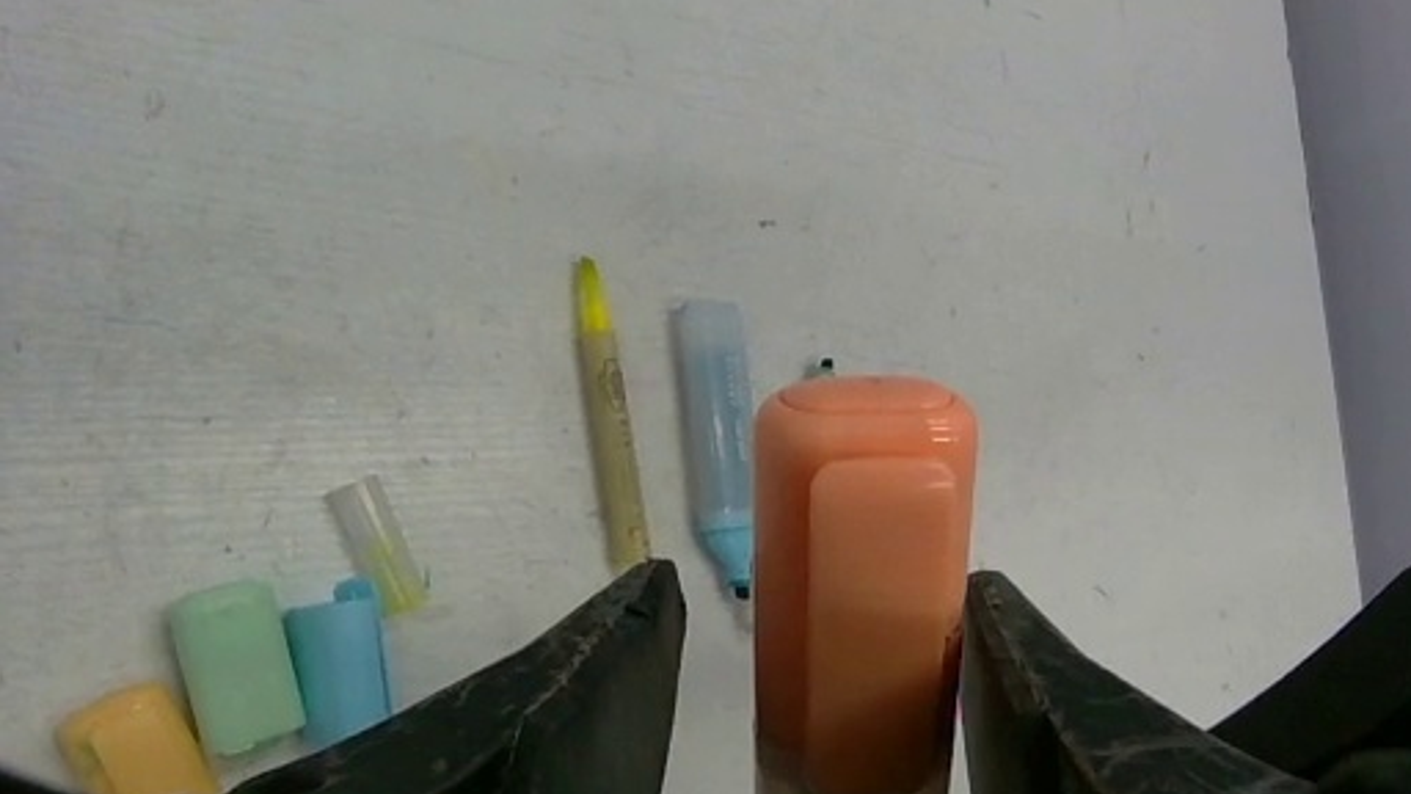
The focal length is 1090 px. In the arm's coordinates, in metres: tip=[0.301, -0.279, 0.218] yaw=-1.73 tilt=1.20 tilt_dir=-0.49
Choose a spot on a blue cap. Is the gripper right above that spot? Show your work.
Blue cap: pixel (334, 638)
Spot straight below the gripper: (386, 633)
Offset right in the picture ≈ -0.014 m
Offset up in the picture ≈ -0.002 m
Picture right, in the arm's axes = (cos(yaw), sin(yaw)) = (cos(-1.73), sin(-1.73)) = (-0.159, -0.987)
Picture up, in the arm's axes = (-sin(yaw), cos(yaw)) = (0.987, -0.159)
Move = offset right × picture right + offset up × picture up = -0.014 × (-0.159, -0.987) + (-0.002) × (0.987, -0.159) = (0.000, 0.014) m
Goal = tip + move = (0.301, -0.279) + (0.000, 0.014) = (0.301, -0.265) m
Distance to move = √(0.000² + 0.014²) = 0.014 m
Lined up (within 0.02 m)? 0.014 < 0.02, so yes
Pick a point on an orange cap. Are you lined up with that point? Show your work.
Orange cap: pixel (861, 459)
Spot straight below the gripper: (386, 633)
Offset right in the picture ≈ -0.023 m (as if seen from straight overhead; perspective puts the point's pixel right of the landing spot)
Offset up in the picture ≈ 0.010 m
Picture right, in the arm's axes = (cos(yaw), sin(yaw)) = (cos(-1.73), sin(-1.73)) = (-0.159, -0.987)
Picture up, in the arm's axes = (-sin(yaw), cos(yaw)) = (0.987, -0.159)
Move = offset right × picture right + offset up × picture up = -0.023 × (-0.159, -0.987) + 0.010 × (0.987, -0.159) = (0.014, 0.021) m
Goal = tip + move = (0.301, -0.279) + (0.014, 0.021) = (0.315, -0.258) m
Distance to move = √(0.014² + 0.021²) = 0.025 m
Lined up (within 0.02 m)? 0.025 ≥ 0.02, so no
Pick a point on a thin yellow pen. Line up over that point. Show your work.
Thin yellow pen: pixel (604, 384)
Spot straight below the gripper: (386, 633)
Offset right in the picture ≈ 0.062 m
Offset up in the picture ≈ 0.081 m
Picture right, in the arm's axes = (cos(yaw), sin(yaw)) = (cos(-1.73), sin(-1.73)) = (-0.159, -0.987)
Picture up, in the arm's axes = (-sin(yaw), cos(yaw)) = (0.987, -0.159)
Move = offset right × picture right + offset up × picture up = 0.062 × (-0.159, -0.987) + 0.081 × (0.987, -0.159) = (0.070, -0.074) m
Goal = tip + move = (0.301, -0.279) + (0.070, -0.074) = (0.371, -0.353) m
Distance to move = √(0.070² + (-0.074)²) = 0.102 m
Already lined up (within 0.02 m)? 0.102 ≥ 0.02, so no
